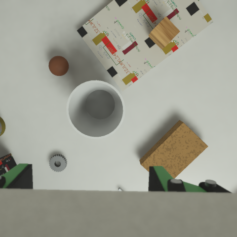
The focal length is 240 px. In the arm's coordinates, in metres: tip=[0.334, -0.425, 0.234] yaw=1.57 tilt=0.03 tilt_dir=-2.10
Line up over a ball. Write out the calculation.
Ball: at (58, 66)
Where the gripper would land: (109, 112)
Error right in the picture ≈ -0.083 m
Error up in the picture ≈ 0.078 m
Picture right, in the arm's axes = (cos(yaw), sin(yaw)) = (cos(1.57), sin(1.57)) = (0.001, 1.000)
Picture up, in the arm's axes = (-sin(yaw), cos(yaw)) = (-1.000, 0.001)
Move = error right × picture right + error up × picture up = -0.083 × (0.001, 1.000) + 0.078 × (-1.000, 0.001) = (-0.078, -0.083) m
New position = tip + move = (0.334, -0.425) + (-0.078, -0.083) = (0.256, -0.508) m
Distance to move = √((-0.078)² + (-0.083)²) = 0.114 m
Lined up already (within 0.02 m)? 0.114 ≥ 0.02, so no
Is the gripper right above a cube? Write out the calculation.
Cube: at (164, 33)
Where the gripper would land: (109, 112)
Error right in the picture ≈ 0.084 m
Error up in the picture ≈ 0.128 m
Picture right, in the arm's axes = (cos(yaw), sin(yaw)) = (cos(1.57), sin(1.57)) = (0.001, 1.000)
Picture up, in the arm's axes = (-sin(yaw), cos(yaw)) = (-1.000, 0.001)
Move = error right × picture right + error up × picture up = 0.084 × (0.001, 1.000) + 0.128 × (-1.000, 0.001) = (-0.128, 0.084) m
New position = tip + move = (0.334, -0.425) + (-0.128, 0.084) = (0.206, -0.341) m
Distance to move = √((-0.128)² + 0.084²) = 0.153 m
Lined up (within 0.02 m)? 0.153 ≥ 0.02, so no
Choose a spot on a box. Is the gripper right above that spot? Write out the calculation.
Box: at (175, 150)
Where the gripper would land: (109, 112)
Error right in the picture ≈ 0.116 m
Error up in the picture ≈ -0.061 m
Picture right, in the arm's axes = (cos(yaw), sin(yaw)) = (cos(1.57), sin(1.57)) = (0.001, 1.000)
Picture up, in the arm's axes = (-sin(yaw), cos(yaw)) = (-1.000, 0.001)
Move = error right × picture right + error up × picture up = 0.116 × (0.001, 1.000) + (-0.061) × (-1.000, 0.001) = (0.061, 0.116) m
New position = tip + move = (0.334, -0.425) + (0.061, 0.116) = (0.395, -0.309) m
Distance to move = √(0.061² + 0.116²) = 0.131 m
Lined up (within 0.02 m)? 0.131 ≥ 0.02, so no
